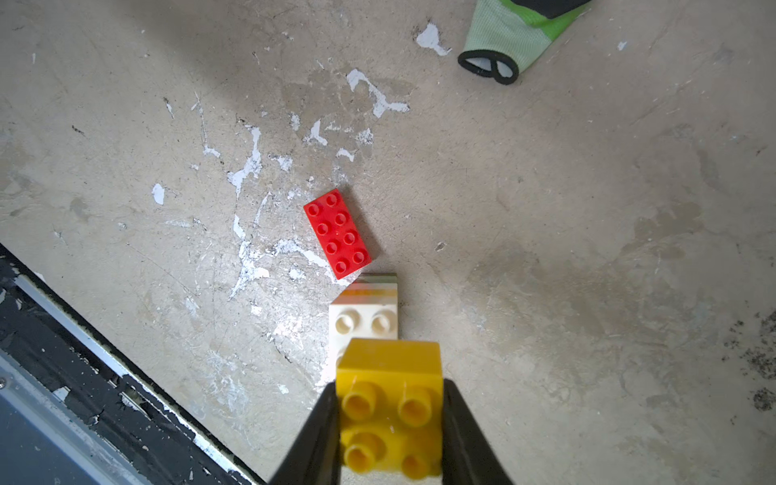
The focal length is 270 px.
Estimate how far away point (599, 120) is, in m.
0.235
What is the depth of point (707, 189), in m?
0.233
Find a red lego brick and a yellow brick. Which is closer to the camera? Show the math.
Red lego brick: at (327, 211), depth ≈ 22.3 cm
Yellow brick: at (389, 372), depth ≈ 8.0 cm
Comparison: 8.0 < 22.3
Answer: yellow brick
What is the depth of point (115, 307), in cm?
24.7
